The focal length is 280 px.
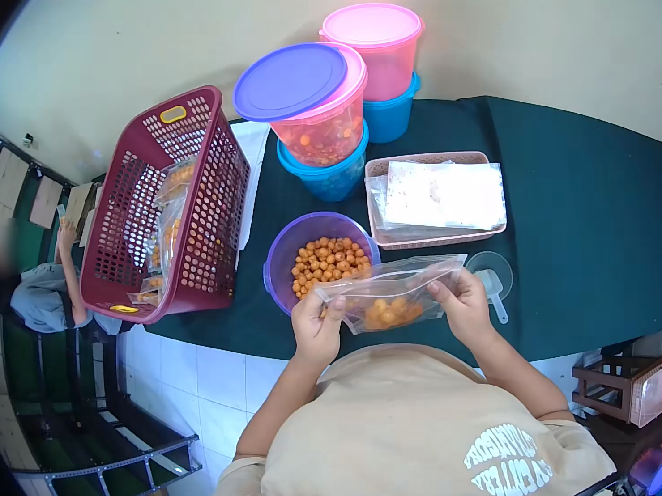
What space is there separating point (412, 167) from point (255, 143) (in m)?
0.529

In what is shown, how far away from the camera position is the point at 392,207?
2.023 feet

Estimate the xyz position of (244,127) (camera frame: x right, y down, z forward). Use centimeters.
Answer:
(-32.1, -42.4, 87.9)

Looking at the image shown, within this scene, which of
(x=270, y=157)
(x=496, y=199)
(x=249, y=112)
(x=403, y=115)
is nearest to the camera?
(x=249, y=112)

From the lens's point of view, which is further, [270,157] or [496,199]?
[270,157]

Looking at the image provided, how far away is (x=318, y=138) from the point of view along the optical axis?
475mm

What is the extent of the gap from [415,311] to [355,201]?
408mm

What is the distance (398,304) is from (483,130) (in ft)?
2.054

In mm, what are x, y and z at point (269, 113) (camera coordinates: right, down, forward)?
(-103, -211, 392)

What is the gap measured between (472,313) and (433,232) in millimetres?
371

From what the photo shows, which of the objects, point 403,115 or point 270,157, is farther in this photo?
point 270,157

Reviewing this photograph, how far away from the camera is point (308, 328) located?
305 millimetres

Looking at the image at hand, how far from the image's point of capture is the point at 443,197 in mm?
595

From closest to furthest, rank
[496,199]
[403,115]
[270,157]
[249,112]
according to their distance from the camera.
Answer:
[249,112], [496,199], [403,115], [270,157]

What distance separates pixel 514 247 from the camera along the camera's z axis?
0.566m

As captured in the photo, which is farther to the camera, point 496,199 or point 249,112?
point 496,199

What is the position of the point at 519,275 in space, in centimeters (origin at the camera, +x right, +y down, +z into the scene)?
(44.8, 6.8, 54.5)

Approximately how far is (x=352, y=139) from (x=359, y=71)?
0.505 feet

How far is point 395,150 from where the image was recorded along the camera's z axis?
78.2cm

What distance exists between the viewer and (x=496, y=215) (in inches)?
21.69

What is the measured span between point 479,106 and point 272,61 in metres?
0.640

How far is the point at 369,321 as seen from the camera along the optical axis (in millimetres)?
385

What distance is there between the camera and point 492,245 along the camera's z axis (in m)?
0.587
